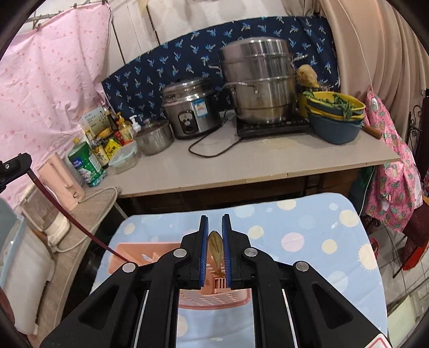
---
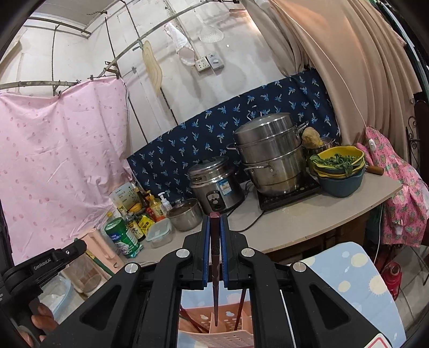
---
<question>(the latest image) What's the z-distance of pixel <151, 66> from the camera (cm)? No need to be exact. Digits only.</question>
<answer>77</answer>
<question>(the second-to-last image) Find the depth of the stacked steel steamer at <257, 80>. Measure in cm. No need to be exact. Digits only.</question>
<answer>45</answer>
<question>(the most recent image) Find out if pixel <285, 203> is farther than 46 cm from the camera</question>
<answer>Yes.</answer>
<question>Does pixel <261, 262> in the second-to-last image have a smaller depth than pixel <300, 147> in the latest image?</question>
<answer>Yes.</answer>
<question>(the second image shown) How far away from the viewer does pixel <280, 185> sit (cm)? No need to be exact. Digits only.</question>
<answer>64</answer>
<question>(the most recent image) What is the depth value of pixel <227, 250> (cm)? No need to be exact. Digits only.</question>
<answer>8</answer>
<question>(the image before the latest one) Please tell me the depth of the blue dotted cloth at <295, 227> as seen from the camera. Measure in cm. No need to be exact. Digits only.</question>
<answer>32</answer>
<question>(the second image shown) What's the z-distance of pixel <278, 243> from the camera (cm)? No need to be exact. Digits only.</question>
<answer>49</answer>
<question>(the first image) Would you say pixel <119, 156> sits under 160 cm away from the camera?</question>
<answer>Yes.</answer>
